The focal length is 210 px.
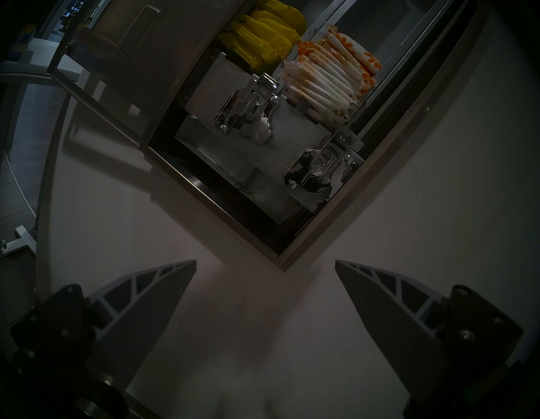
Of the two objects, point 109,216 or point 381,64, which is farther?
point 109,216

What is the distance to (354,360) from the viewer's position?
0.382 m

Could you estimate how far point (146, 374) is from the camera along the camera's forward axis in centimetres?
50.8

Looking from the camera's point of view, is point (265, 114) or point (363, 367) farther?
point (363, 367)

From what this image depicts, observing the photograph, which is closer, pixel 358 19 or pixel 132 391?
pixel 358 19

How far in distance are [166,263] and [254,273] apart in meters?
0.186

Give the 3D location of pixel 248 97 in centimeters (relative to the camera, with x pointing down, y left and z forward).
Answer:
(-14.7, 2.5, 26.5)

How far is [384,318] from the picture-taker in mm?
74

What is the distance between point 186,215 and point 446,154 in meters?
0.454

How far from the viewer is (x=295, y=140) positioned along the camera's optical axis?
28.1 cm

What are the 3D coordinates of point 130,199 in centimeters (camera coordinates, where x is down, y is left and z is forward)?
(-1.7, 27.6, 39.4)

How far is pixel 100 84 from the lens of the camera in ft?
1.170

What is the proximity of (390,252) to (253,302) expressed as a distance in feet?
0.873

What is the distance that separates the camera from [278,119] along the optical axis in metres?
0.278

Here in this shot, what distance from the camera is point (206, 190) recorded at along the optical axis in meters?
0.311

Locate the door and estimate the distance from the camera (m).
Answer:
(122, 49), 0.274 m

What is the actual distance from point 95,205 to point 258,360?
50.5cm

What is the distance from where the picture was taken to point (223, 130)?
0.926 ft
